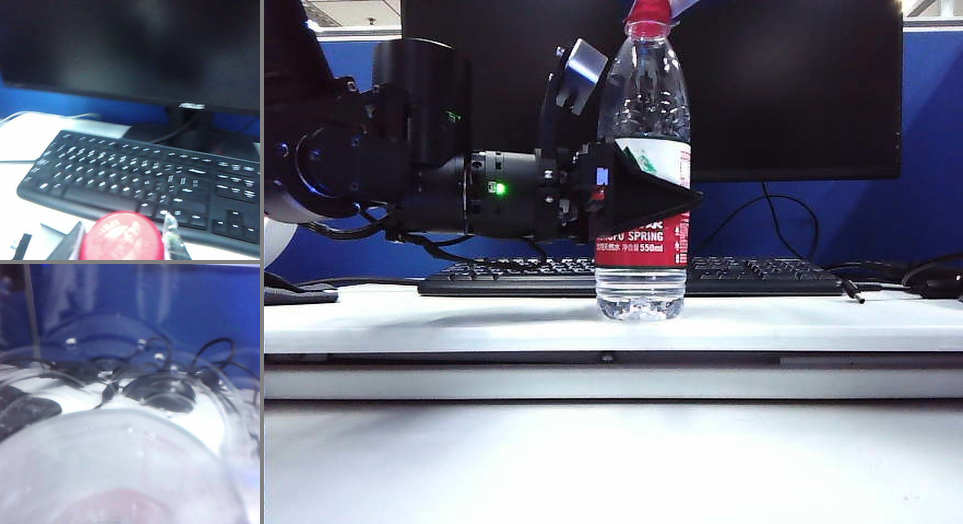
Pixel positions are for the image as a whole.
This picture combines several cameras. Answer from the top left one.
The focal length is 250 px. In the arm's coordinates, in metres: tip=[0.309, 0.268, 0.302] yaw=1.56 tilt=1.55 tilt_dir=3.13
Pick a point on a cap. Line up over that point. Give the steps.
Cap: pixel (120, 236)
Spot straight below the gripper: (124, 224)
Gap right in the image ~ 0.000 m
Gap up in the image ~ -0.008 m
Image right, in the arm's axes = (cos(yaw), sin(yaw)) = (cos(1.56), sin(1.56)) = (0.011, 1.000)
Image up, in the arm's axes = (-sin(yaw), cos(yaw)) = (-1.000, 0.011)
Move = gap right * image right + gap up * image up = 0.000 * (0.011, 1.000) + (-0.008) * (-1.000, 0.011) = (0.008, 0.000) m
Goal = tip + move = (0.309, 0.268) + (0.008, 0.000) = (0.317, 0.268) m
Length of the move = sqrt(0.008**2 + 0.000**2) = 0.008 m
Lined up to begin with (within 0.02 m)? 0.008 < 0.02, so yes
